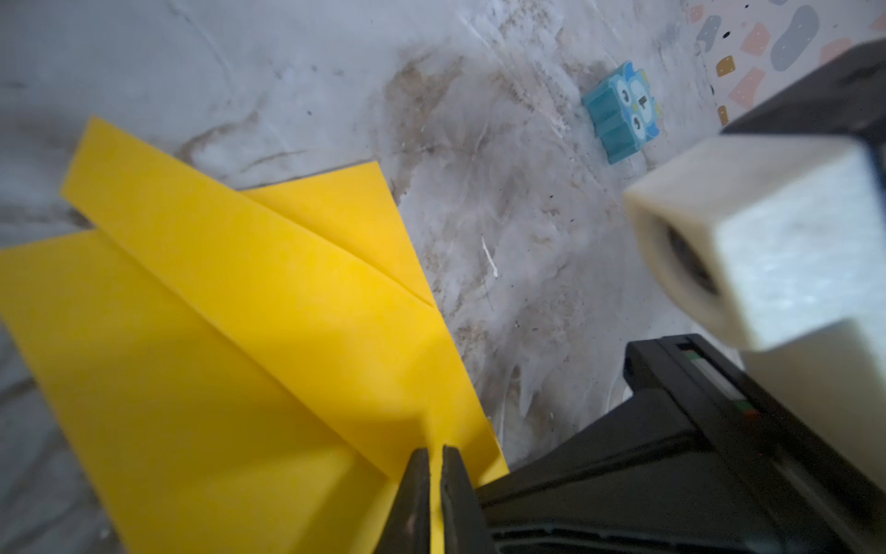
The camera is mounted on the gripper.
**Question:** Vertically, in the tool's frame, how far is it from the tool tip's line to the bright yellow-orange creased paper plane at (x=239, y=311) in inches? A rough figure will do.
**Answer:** Up 2 inches.

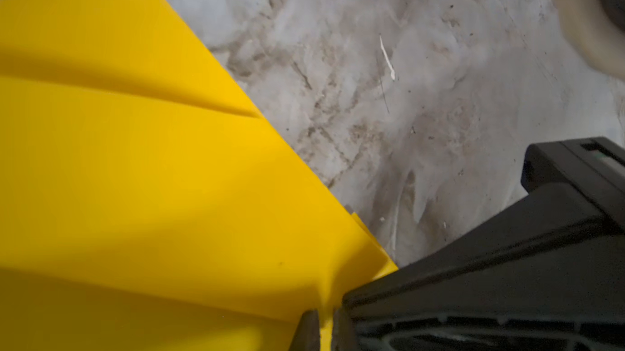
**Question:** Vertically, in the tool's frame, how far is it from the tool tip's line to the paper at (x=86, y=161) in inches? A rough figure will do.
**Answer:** Up 2 inches.

